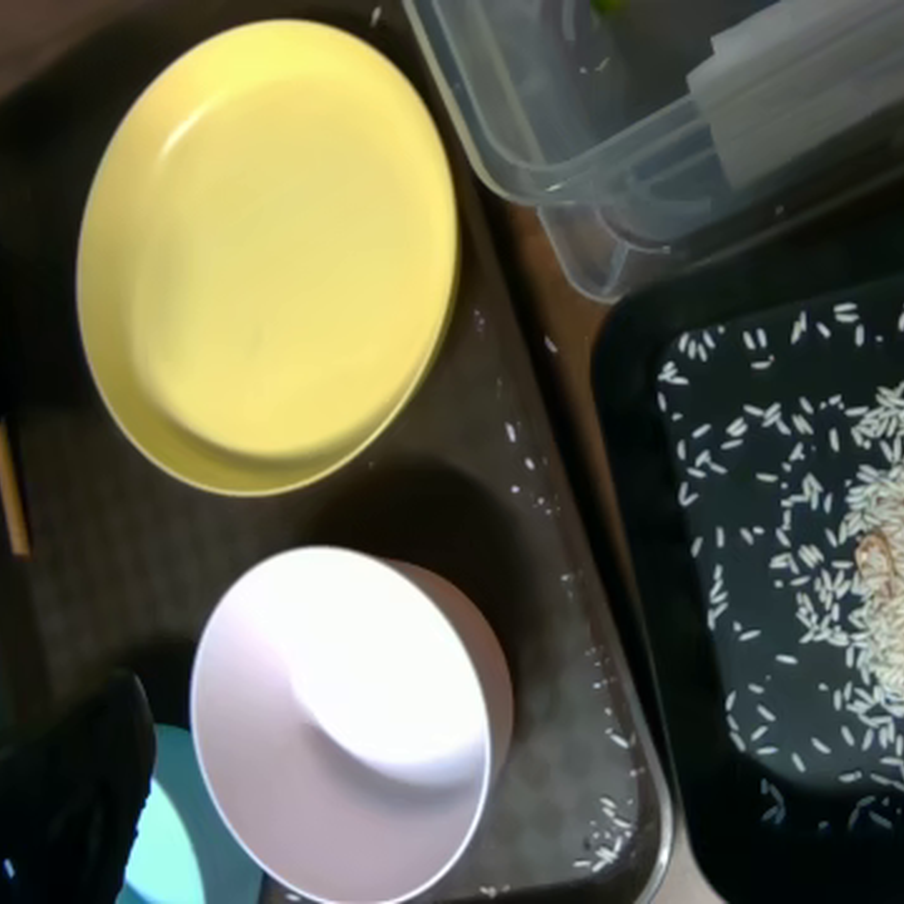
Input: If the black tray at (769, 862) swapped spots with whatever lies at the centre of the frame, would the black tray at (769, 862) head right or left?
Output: left
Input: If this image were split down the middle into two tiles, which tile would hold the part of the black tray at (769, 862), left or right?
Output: right
